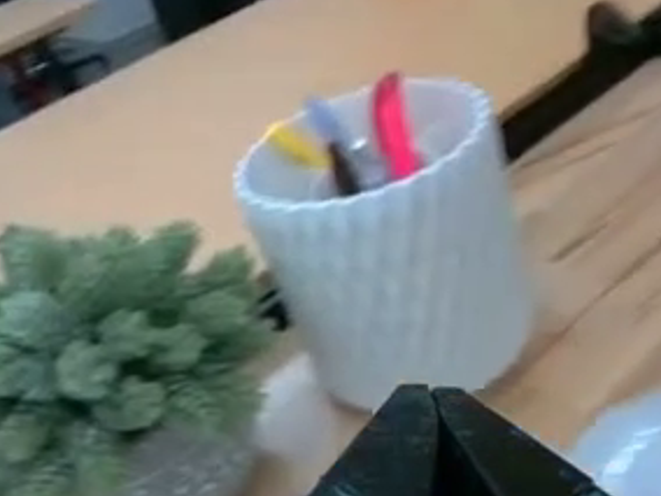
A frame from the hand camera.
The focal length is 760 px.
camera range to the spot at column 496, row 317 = 342 mm.
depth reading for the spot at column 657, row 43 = 641 mm.
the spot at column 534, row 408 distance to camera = 339 mm.
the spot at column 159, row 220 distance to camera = 643 mm.
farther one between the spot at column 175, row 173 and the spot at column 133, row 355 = The spot at column 175, row 173.
